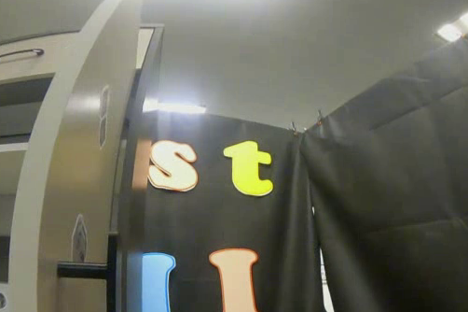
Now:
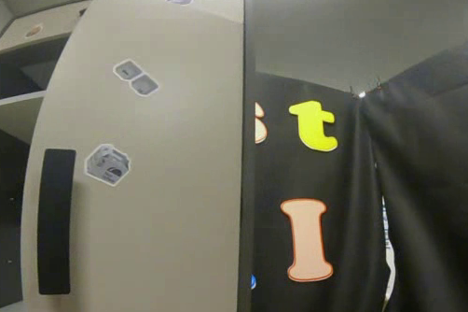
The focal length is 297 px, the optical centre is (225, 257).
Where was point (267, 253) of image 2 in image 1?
[192, 306]
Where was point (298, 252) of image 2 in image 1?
[228, 304]
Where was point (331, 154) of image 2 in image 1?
[265, 199]
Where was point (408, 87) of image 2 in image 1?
[348, 120]
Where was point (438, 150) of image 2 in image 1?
[377, 193]
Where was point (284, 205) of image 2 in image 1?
[212, 256]
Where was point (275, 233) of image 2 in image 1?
[202, 285]
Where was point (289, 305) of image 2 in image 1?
out of view
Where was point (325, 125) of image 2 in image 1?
[261, 167]
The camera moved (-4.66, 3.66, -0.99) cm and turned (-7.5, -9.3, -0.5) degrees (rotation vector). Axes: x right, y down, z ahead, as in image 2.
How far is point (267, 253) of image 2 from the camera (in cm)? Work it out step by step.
Same point in image 1: (192, 306)
Lens distortion: too large to triangulate
Depth ≈ 52.2 cm
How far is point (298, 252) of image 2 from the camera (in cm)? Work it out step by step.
Same point in image 1: (228, 304)
Lens distortion: too large to triangulate
Depth ≈ 53.3 cm
